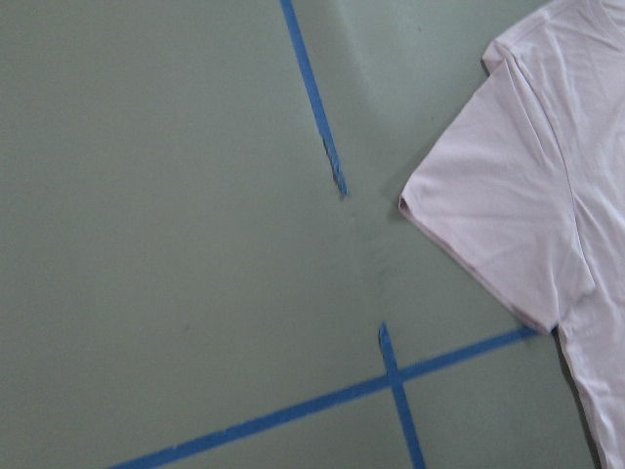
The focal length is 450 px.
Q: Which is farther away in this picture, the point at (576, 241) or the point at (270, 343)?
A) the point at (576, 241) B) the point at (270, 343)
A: A) the point at (576, 241)
